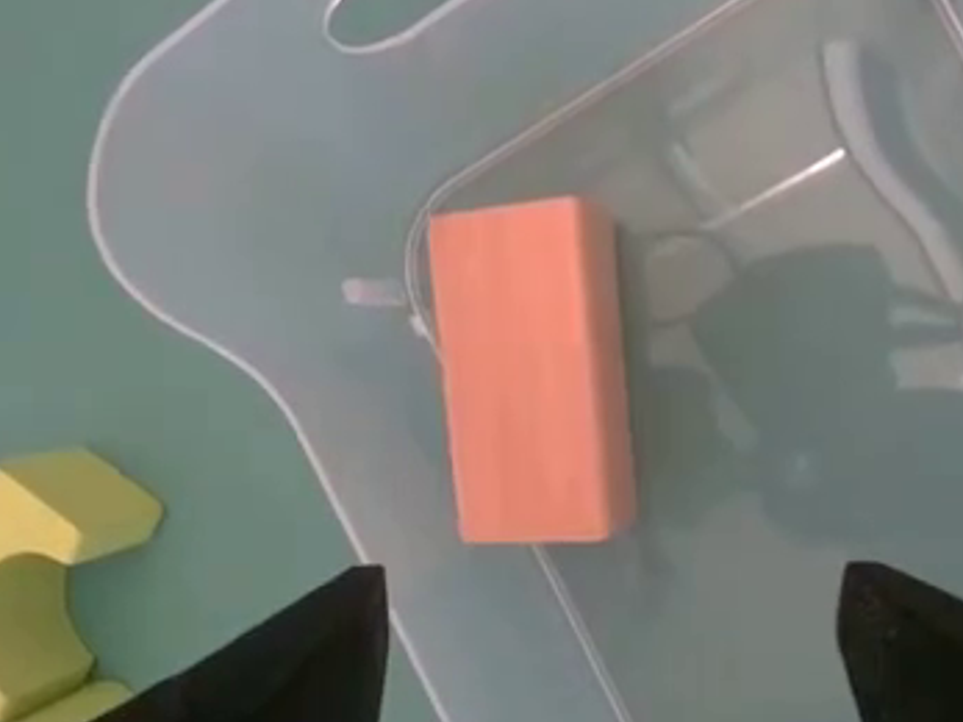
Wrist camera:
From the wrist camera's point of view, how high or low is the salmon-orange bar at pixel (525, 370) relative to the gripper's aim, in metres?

Up: 0.013 meters

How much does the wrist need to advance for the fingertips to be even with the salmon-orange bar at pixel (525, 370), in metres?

~0.057 meters

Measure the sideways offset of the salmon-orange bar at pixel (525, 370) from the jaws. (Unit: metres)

Left: 0.010 meters

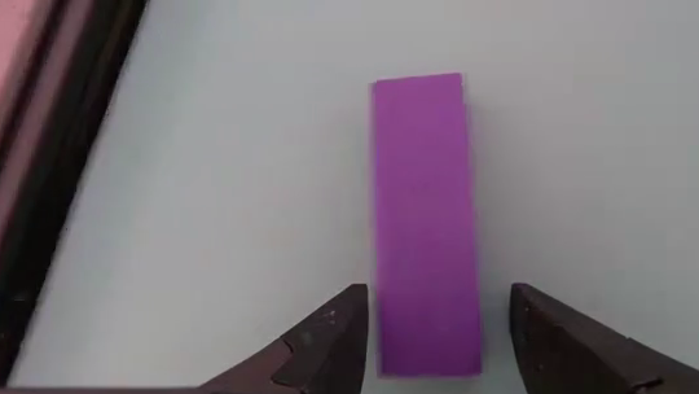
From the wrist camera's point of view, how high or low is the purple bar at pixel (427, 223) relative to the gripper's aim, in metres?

Up: 0.025 meters

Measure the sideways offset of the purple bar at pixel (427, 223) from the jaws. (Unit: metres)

Left: 0.004 meters

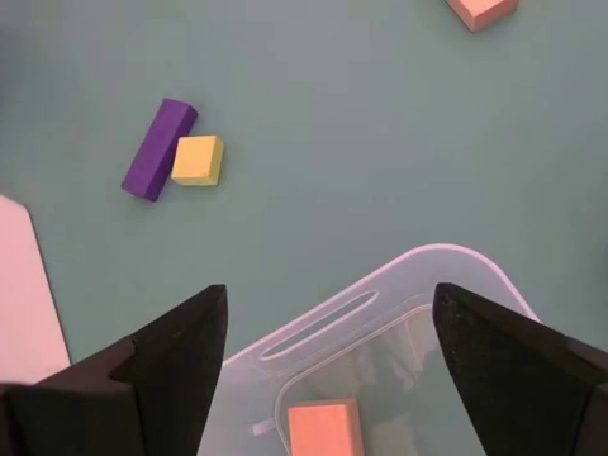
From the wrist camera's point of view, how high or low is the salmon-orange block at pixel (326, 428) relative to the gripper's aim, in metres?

Down: 0.098 meters

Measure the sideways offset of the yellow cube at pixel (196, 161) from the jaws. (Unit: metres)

Left: 0.074 meters

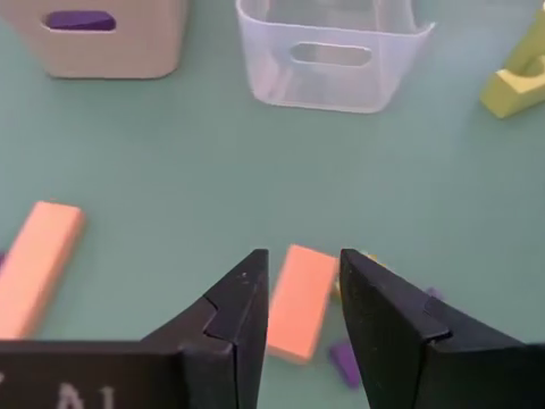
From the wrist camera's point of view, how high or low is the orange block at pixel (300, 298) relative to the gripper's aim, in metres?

Down: 0.059 meters

